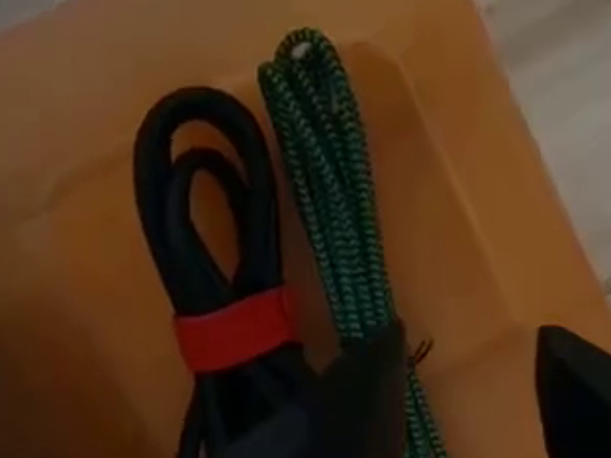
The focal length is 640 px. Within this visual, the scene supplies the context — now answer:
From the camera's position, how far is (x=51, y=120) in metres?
0.18

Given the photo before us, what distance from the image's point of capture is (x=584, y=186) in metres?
0.17

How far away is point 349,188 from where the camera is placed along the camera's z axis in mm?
152

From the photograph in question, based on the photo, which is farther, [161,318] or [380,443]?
[161,318]

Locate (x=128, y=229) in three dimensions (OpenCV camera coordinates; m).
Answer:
(-0.047, 0.000, 0.184)

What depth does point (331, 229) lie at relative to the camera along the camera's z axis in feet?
0.49

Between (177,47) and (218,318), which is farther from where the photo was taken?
(177,47)

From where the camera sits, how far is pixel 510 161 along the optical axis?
0.17 metres

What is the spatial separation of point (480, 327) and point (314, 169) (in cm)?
7.0

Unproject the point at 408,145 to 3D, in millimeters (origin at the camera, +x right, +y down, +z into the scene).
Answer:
(29, -23, 177)

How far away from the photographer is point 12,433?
18.4 centimetres

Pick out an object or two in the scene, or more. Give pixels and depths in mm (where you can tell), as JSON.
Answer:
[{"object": "green cable", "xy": [328, 183]}, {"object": "red tie", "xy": [237, 331]}, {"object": "orange bin", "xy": [22, 222], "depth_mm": 186}]

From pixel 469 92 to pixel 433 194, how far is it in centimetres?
3.0

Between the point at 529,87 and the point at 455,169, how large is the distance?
32 millimetres

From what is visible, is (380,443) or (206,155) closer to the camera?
(380,443)

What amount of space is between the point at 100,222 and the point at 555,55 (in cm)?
13.5

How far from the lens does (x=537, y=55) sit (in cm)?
17.3

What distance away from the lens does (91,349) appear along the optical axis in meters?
0.19
